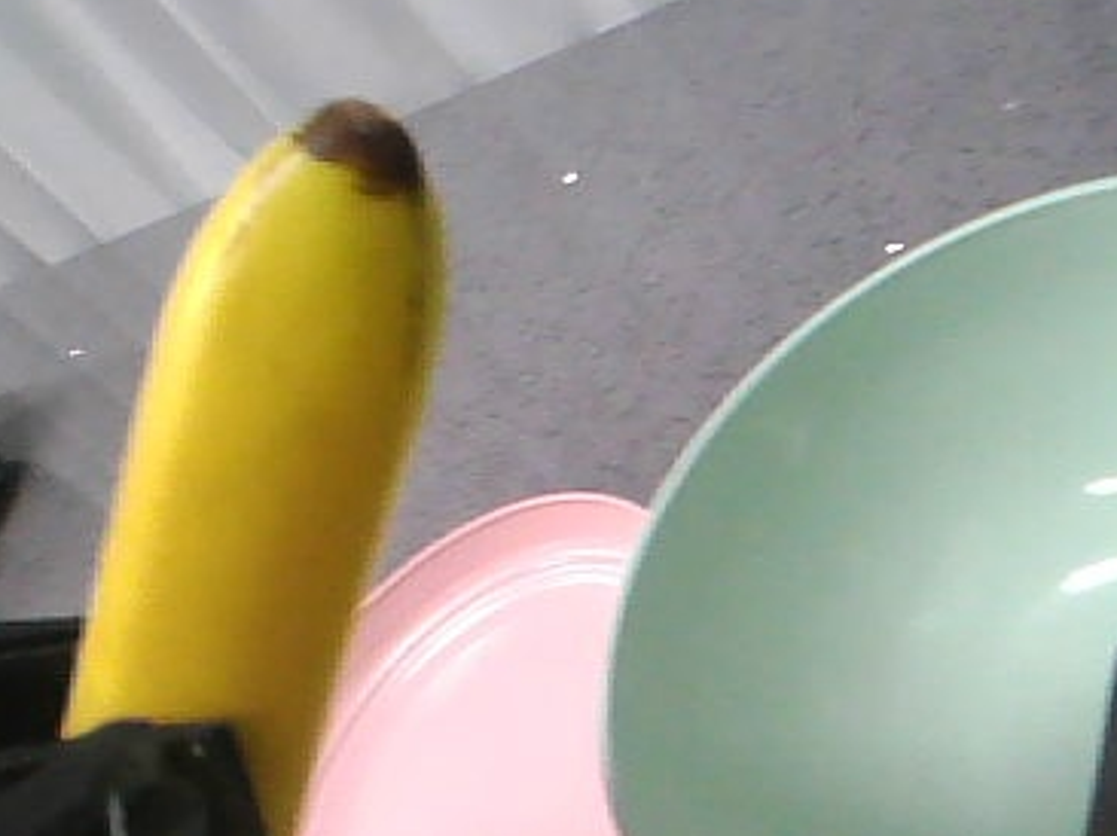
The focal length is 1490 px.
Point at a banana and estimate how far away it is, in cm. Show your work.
Location: (282, 401)
Edges: (96, 590), (341, 655)
Span in pixels = sqrt((341 - 96)**2 + (655 - 590)**2) = 253 px
Real span ~ 3.0 cm
Depth = focal length * real span / span in pixels = 1490 * 3.0 / 253 = 17.7 cm
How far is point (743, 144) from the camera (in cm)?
65.5
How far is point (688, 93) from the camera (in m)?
0.722
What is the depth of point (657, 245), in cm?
64.1
